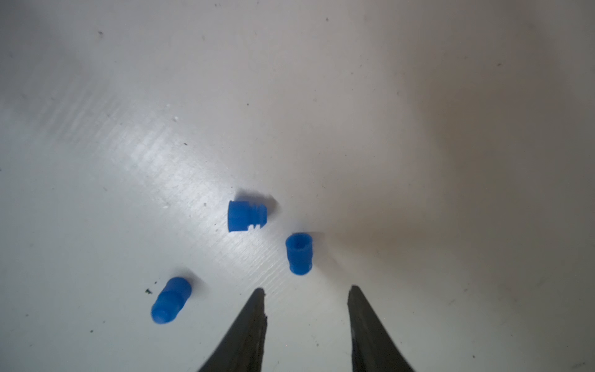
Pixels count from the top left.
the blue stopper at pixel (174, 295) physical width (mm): 15
